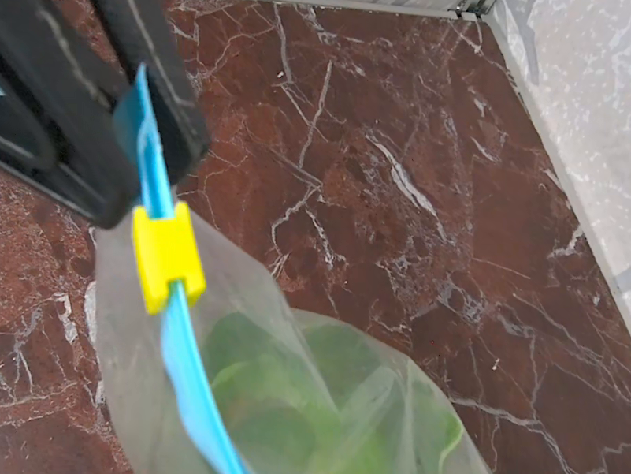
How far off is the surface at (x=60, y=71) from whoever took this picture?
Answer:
77 mm
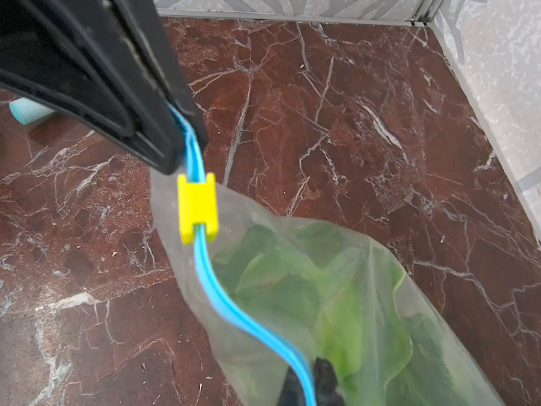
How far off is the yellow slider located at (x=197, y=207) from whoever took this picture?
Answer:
94 mm
